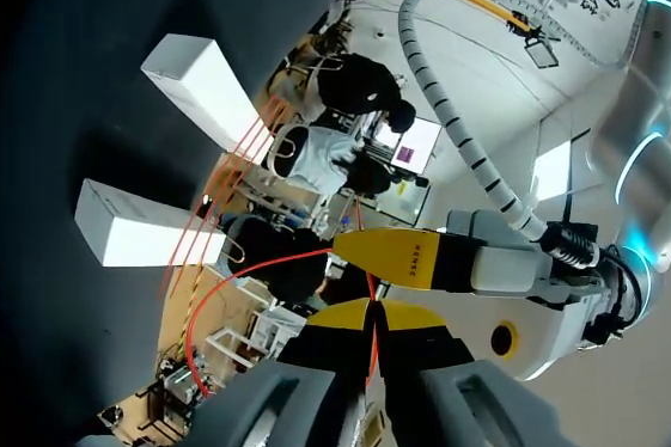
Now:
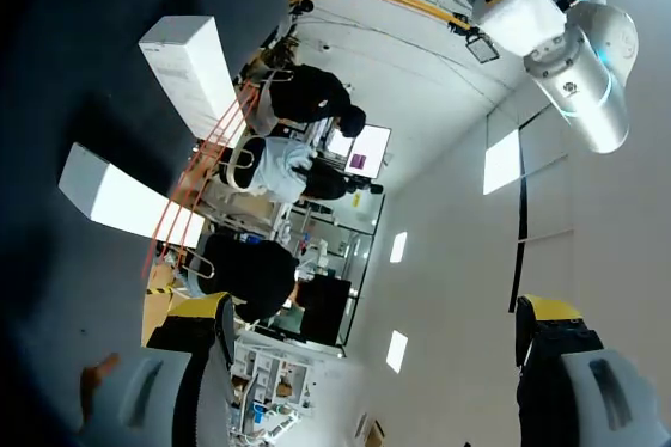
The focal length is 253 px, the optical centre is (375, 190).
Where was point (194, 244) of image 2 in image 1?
[214, 259]
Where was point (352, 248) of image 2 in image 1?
hidden
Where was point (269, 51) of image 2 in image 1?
[320, 37]
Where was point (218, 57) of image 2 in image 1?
[228, 81]
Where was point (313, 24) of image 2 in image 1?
[367, 10]
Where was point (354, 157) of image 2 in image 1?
[402, 149]
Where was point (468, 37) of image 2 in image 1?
[527, 39]
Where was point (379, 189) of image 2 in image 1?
[425, 182]
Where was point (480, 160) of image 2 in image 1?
[530, 166]
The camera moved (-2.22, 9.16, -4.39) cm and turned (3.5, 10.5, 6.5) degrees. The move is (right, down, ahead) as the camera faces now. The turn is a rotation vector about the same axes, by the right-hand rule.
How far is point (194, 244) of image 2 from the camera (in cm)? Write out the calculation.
Match in image 1: (214, 259)
Lens distortion: too large to triangulate
Estimated depth ≈ 37.0 cm
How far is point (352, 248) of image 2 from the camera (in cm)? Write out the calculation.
Match in image 1: hidden, so can't triangulate
Estimated depth ≈ 601.0 cm
